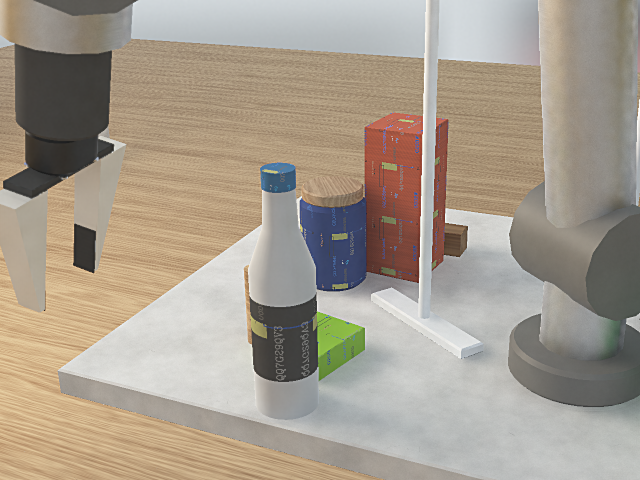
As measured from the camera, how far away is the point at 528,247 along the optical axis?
0.833 meters

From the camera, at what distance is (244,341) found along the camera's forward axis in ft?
3.122

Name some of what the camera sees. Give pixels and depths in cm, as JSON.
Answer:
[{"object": "block", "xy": [455, 239], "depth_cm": 113.8}, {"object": "box", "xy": [401, 194], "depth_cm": 104.6}]

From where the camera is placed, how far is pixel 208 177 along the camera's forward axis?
11.445 ft

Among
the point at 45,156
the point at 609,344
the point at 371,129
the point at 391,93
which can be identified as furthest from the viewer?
the point at 391,93

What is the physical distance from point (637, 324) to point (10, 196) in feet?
2.271

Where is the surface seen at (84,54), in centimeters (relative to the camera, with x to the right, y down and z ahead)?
(-13.8, -10.9, 52.4)

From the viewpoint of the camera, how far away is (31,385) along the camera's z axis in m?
2.088

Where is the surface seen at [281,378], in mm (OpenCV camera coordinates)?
(-34, 124, 798)

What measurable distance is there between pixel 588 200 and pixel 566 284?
0.079 m

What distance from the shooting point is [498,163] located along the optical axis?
140.87 inches

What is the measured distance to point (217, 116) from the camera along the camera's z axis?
4360 mm

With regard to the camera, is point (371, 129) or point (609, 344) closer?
point (609, 344)

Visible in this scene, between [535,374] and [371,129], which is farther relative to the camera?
[371,129]

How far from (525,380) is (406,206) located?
0.281 meters

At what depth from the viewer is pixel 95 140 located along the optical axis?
22.79 inches

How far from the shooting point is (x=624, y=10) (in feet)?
2.309

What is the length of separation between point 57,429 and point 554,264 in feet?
4.640
